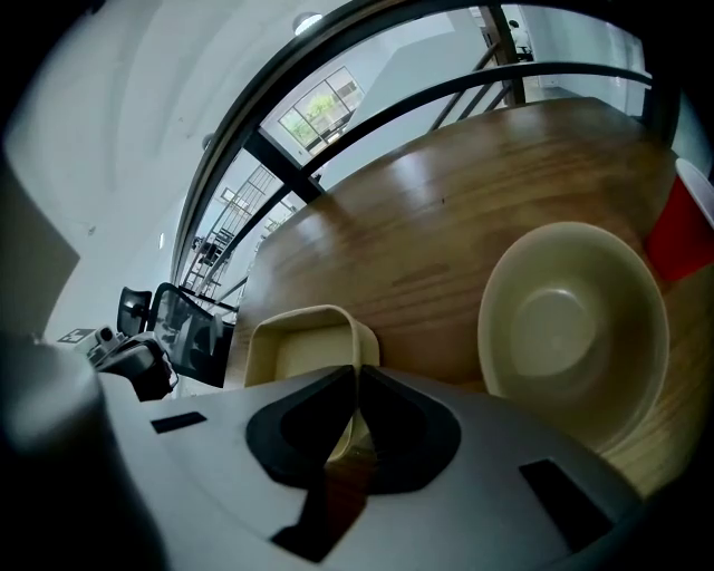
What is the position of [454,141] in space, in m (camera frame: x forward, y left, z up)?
(0.165, -0.134, 0.193)

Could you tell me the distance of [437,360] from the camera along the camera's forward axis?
0.095m

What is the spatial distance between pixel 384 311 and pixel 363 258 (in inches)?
2.51

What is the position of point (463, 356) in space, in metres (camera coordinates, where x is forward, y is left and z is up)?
(0.087, -0.066, -0.043)

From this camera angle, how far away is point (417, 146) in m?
0.204

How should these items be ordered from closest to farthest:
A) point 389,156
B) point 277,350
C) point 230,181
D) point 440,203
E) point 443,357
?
point 443,357
point 440,203
point 277,350
point 389,156
point 230,181

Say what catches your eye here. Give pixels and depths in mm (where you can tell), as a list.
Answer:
- cream square dish (298, 347)
- brown wooden table (445, 233): 127 mm
- cream round bowl (575, 336)

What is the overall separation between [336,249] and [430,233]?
111 mm

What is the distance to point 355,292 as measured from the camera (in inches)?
6.20

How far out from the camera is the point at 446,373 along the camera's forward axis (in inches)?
3.50

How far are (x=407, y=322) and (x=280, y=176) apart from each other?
0.458m

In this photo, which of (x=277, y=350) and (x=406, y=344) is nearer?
(x=406, y=344)

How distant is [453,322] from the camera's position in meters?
0.099

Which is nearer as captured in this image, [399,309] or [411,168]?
[399,309]

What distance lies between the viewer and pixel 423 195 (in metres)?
0.159

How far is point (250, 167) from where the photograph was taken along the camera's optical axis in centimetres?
442.7

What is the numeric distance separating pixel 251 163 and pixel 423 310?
686.7 centimetres

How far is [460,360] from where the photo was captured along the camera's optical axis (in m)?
0.088
